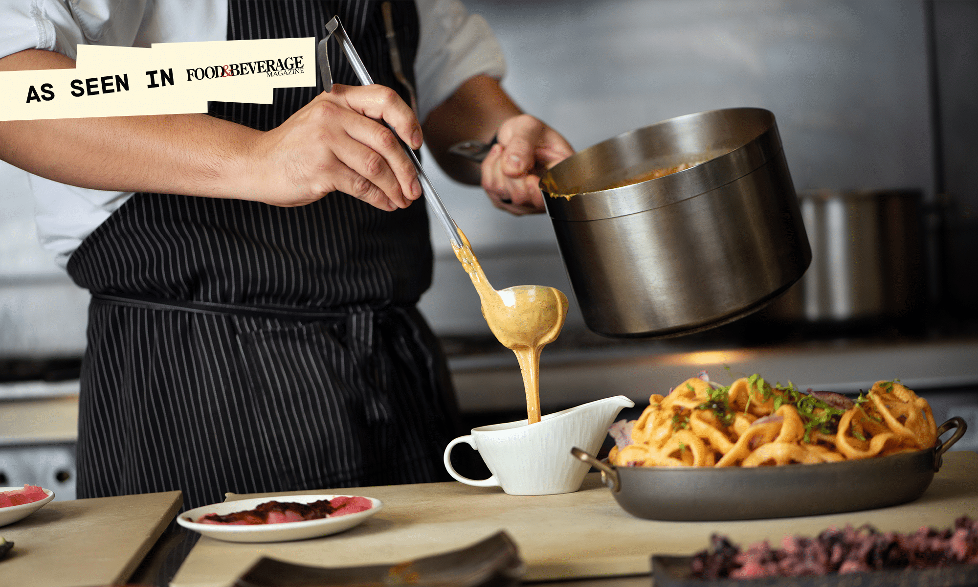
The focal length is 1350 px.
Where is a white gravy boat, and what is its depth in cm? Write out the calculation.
Pixel: (541, 448)
Edge pixels: (449, 473), (633, 405)
Span in the image = sqrt((633 - 449)^2 + (473 - 405)^2) = 196 px
Actual span: about 16.6 cm
Distance = focal length * actual span / span in the image = 1350 * 16.6 / 196 = 114.3 cm
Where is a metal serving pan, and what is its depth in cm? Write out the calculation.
Pixel: (772, 485)
Edge pixels: (611, 494), (940, 467)
Span in the image = sqrt((940 - 611)^2 + (494 - 467)^2) = 330 px
Actual span: about 24.6 cm
Distance = focal length * actual span / span in the image = 1350 * 24.6 / 330 = 100.6 cm
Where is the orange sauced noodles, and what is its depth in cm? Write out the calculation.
Pixel: (772, 424)
Edge pixels: (614, 433), (931, 418)
Span in the image = sqrt((931 - 614)^2 + (433 - 418)^2) = 317 px
Actual span: about 24.9 cm
Distance = focal length * actual span / span in the image = 1350 * 24.9 / 317 = 106.0 cm
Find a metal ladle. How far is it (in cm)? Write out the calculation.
Pixel: (500, 307)
Edge pixels: (327, 22), (539, 418)
Span in the image = sqrt((539 - 327)^2 + (418 - 22)^2) = 449 px
Actual span: about 39.9 cm
Distance = focal length * actual span / span in the image = 1350 * 39.9 / 449 = 120.0 cm
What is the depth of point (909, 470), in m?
1.017
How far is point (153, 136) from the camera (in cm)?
119.7
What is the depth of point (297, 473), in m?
1.344
